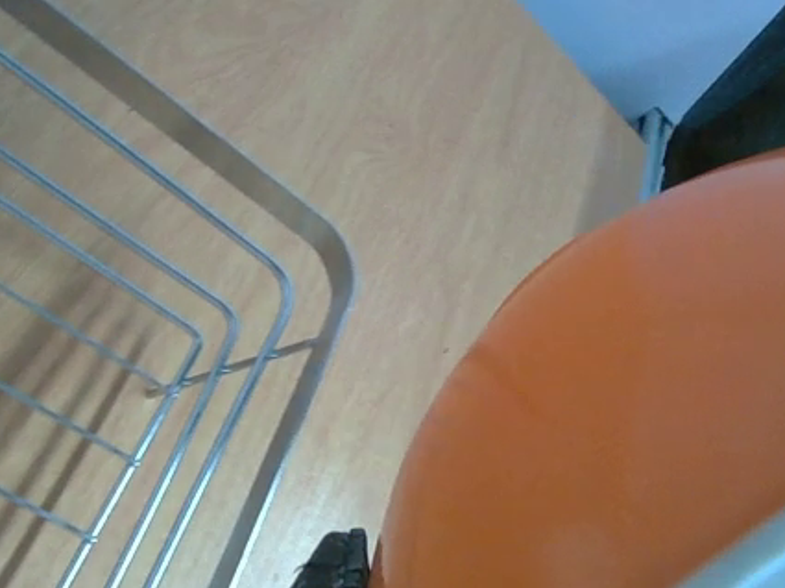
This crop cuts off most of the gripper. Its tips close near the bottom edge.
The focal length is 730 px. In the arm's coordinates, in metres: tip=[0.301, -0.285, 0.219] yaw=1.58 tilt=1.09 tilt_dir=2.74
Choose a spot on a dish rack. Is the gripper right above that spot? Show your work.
Dish rack: pixel (15, 191)
Spot straight below the gripper: (397, 572)
Error right in the image ≈ -0.045 m
Error up in the image ≈ 0.167 m
Image right, in the arm's axes = (cos(yaw), sin(yaw)) = (cos(1.58), sin(1.58)) = (-0.009, 1.000)
Image up, in the arm's axes = (-sin(yaw), cos(yaw)) = (-1.000, -0.009)
Move = error right * image right + error up * image up = -0.045 * (-0.009, 1.000) + 0.167 * (-1.000, -0.009) = (-0.167, -0.047) m
New position = tip + move = (0.301, -0.285) + (-0.167, -0.047) = (0.134, -0.332) m
Distance to move = sqrt((-0.167)^2 + (-0.047)^2) = 0.173 m
Lined up (within 0.02 m)? 0.173 >= 0.02, so no
